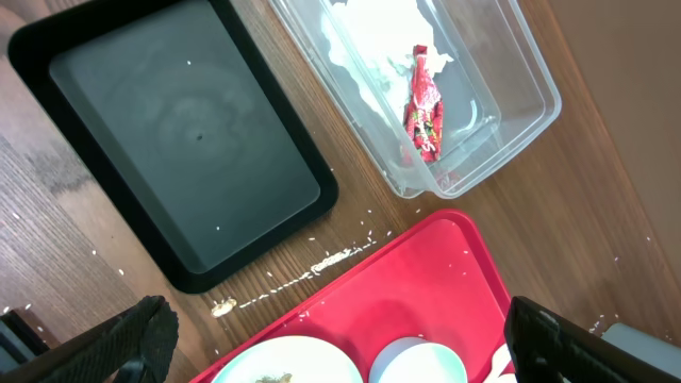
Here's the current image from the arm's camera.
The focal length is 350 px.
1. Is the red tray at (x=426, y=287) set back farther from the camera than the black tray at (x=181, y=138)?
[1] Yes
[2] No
[1] Yes
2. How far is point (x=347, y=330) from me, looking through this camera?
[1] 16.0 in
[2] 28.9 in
[1] 16.0 in
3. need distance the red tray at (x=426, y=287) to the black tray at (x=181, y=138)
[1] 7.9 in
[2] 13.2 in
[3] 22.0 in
[2] 13.2 in
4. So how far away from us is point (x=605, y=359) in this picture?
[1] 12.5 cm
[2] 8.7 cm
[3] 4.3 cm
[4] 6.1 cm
[4] 6.1 cm
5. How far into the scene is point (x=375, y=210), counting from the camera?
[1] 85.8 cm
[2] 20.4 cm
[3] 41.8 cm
[3] 41.8 cm
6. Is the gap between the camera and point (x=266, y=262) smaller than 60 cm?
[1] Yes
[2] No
[1] Yes
